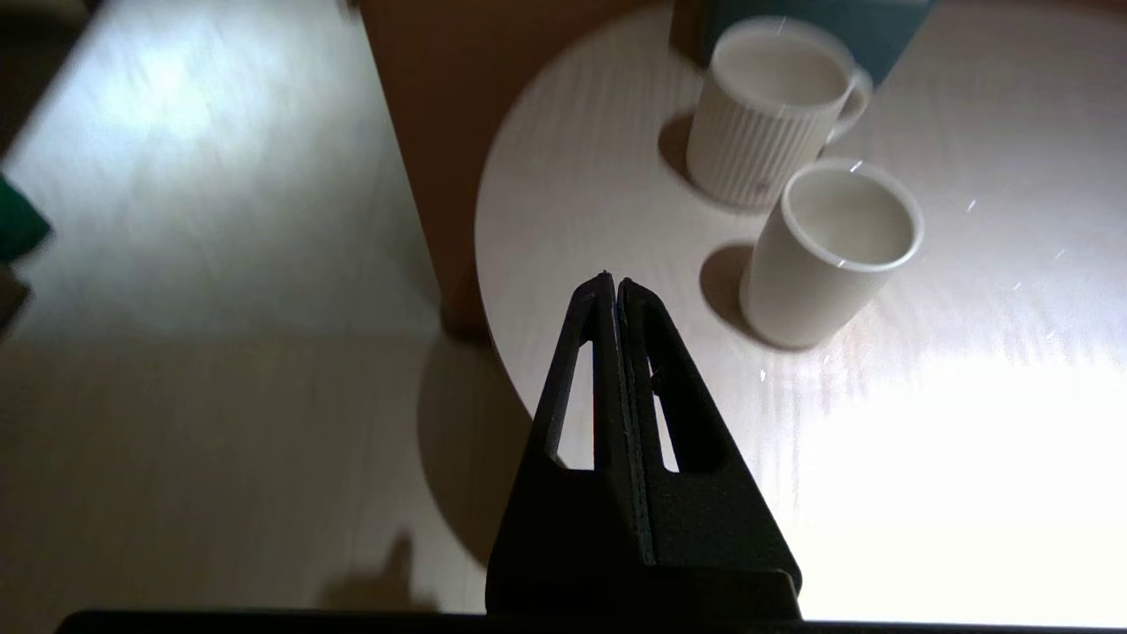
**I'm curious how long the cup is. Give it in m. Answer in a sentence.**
A ruler laid along the cup would read about 0.116 metres.

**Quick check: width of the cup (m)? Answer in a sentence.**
The cup is approximately 0.074 metres in width.

